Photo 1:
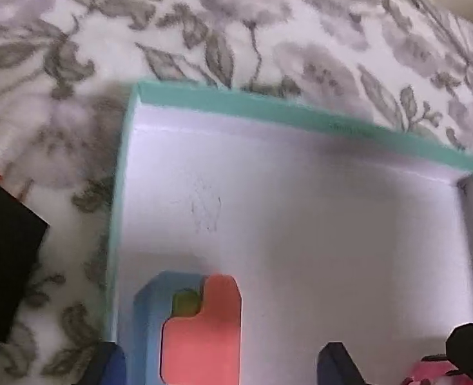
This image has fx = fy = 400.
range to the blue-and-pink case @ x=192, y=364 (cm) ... 13
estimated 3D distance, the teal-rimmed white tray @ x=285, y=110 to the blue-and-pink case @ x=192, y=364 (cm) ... 12
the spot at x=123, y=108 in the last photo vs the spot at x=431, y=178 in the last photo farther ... spot at x=431, y=178 in the last photo
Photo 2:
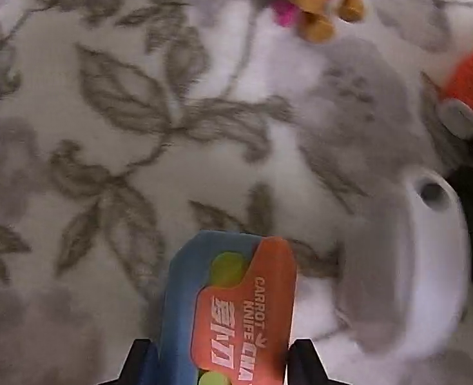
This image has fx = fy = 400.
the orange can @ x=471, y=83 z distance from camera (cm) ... 15
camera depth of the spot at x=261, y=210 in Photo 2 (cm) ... 15
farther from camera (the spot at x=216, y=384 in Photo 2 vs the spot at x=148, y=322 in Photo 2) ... spot at x=148, y=322 in Photo 2
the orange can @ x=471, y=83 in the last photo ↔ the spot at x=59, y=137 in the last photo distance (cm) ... 18
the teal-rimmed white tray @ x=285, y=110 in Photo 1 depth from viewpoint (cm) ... 19
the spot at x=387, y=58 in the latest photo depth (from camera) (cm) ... 17
